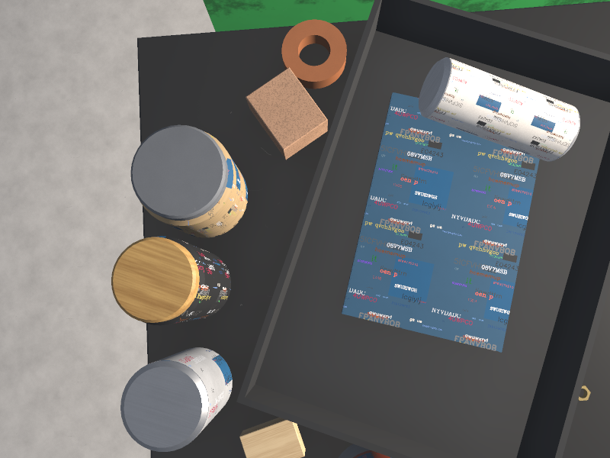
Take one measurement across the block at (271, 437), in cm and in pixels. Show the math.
Actual size: about 5.5 cm
Opposite edges: (239, 437), (301, 437)
Size in pixels = 301 - 239 = 62 px
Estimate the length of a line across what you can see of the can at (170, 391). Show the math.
Actual size: about 6.4 cm
Opposite edges: (143, 367), (207, 424)
Size in pixels = sqrt((207 - 143)^2 + (424 - 367)^2) = 86 px
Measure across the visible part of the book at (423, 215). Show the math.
Actual size: about 14.9 cm
Opposite edges: (367, 203), (523, 239)
Size in pixels = sqrt((523 - 367)^2 + (239 - 203)^2) = 160 px
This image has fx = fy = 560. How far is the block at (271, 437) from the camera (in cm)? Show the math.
Distance from the camera = focal length * actual size / size in pixels = 560 * 5.5 / 62 = 49.7 cm
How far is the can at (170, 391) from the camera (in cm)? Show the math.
Distance from the camera = focal length * actual size / size in pixels = 560 * 6.4 / 86 = 41.7 cm
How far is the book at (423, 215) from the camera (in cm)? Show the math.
Distance from the camera = focal length * actual size / size in pixels = 560 * 14.9 / 160 = 52.1 cm
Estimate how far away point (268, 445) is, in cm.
50.2
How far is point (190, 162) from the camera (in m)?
0.44
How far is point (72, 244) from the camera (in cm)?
147.3
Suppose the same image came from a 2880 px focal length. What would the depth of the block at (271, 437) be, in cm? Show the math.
Distance from the camera = focal length * actual size / size in pixels = 2880 * 5.5 / 62 = 255.5 cm
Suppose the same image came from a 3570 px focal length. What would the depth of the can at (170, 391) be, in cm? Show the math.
Distance from the camera = focal length * actual size / size in pixels = 3570 * 6.4 / 86 = 265.7 cm
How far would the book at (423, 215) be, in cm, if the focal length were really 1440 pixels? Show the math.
Distance from the camera = focal length * actual size / size in pixels = 1440 * 14.9 / 160 = 134.1 cm
